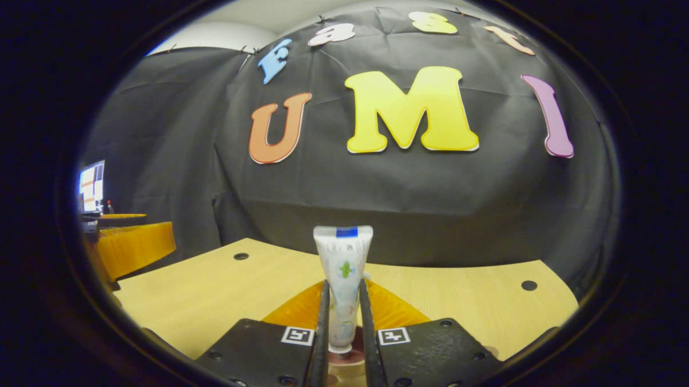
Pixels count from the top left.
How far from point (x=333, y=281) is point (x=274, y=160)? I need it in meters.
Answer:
About 0.546 m apart.
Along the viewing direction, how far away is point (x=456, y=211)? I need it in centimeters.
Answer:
Its depth is about 37.2 cm.
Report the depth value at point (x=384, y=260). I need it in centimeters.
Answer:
Depth: 44.7 cm.
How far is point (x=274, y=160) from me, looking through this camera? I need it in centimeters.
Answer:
Roughly 56.9 cm from the viewpoint.
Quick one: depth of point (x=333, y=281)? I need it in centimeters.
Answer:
About 11.3 cm from the camera.
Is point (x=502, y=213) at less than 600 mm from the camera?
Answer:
yes
